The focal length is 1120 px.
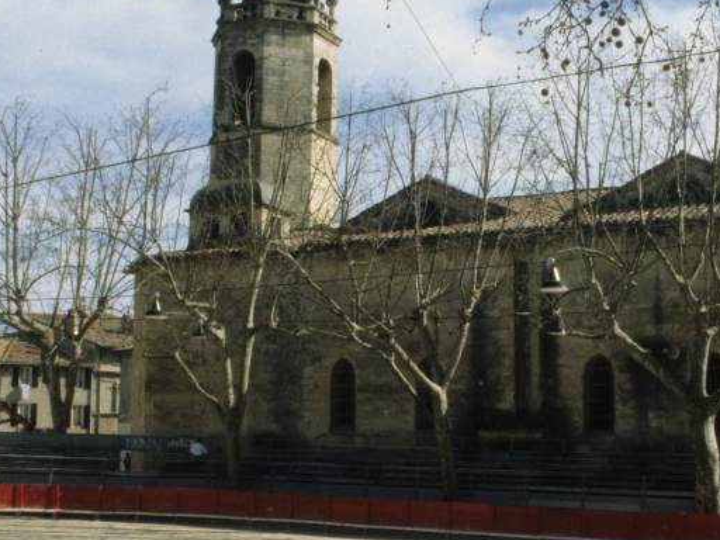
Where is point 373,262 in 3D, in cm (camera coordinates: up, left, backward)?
(22, -40, -3320)

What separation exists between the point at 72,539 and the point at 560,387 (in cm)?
1631

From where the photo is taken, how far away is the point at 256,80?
39.1 metres

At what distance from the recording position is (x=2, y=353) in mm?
64068

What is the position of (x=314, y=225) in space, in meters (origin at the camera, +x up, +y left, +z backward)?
(1.33, 1.38, -34.23)

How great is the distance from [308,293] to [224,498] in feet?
34.0

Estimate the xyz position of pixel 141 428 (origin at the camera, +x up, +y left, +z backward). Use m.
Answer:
(-6.08, 8.39, -42.96)

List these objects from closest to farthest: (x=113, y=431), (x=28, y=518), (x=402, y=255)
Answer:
(x=28, y=518) < (x=402, y=255) < (x=113, y=431)

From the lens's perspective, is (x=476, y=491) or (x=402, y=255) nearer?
(x=476, y=491)

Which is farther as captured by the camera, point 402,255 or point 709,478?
point 402,255

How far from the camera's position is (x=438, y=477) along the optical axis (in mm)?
34013

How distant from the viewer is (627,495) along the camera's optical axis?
29488 millimetres

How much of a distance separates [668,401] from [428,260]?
8.60m

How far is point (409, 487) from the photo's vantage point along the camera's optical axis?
33.4 meters

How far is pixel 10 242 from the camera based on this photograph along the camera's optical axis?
3892 cm

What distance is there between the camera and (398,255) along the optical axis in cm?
3652

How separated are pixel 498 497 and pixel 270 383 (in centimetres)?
1189

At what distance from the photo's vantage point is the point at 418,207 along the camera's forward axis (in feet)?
99.2

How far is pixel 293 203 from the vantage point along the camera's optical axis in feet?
122

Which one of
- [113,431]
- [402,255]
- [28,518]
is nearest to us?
[28,518]

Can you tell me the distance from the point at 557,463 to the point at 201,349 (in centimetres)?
1480

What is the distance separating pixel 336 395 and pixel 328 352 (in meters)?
1.59

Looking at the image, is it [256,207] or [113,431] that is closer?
[256,207]
